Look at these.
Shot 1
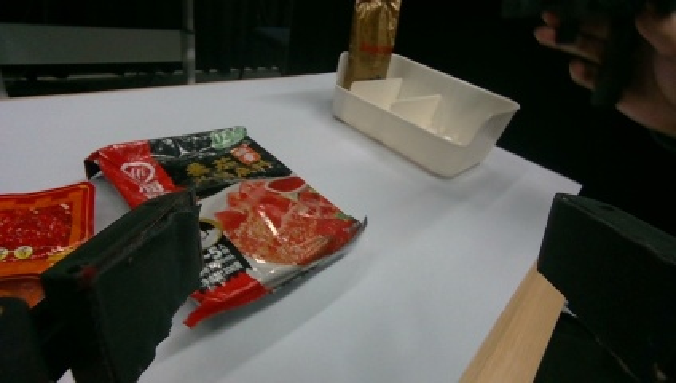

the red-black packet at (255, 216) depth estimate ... 24.6 cm
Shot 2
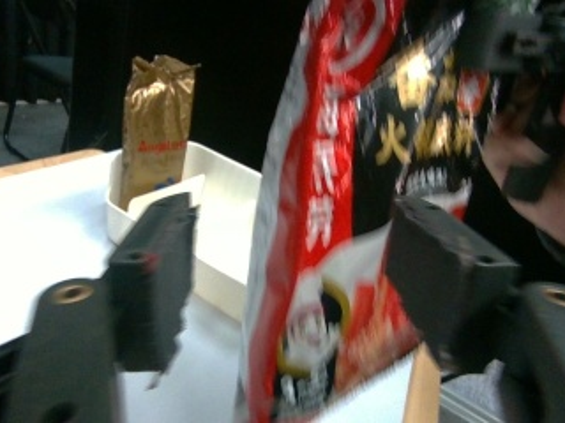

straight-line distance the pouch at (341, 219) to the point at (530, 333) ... 9.4 cm
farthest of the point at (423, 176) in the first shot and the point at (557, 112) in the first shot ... the point at (557, 112) in the first shot
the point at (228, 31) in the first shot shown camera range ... 237.6 cm
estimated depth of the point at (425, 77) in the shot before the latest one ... 54.0 cm
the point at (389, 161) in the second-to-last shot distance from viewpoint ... 44.8 cm
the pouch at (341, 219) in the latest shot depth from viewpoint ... 15.6 cm
